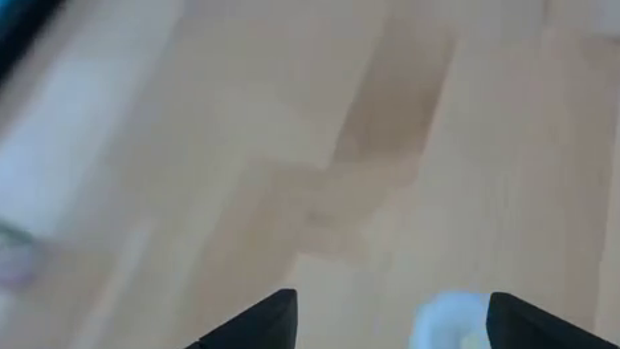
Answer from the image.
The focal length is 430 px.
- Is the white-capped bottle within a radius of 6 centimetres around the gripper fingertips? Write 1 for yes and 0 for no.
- 0
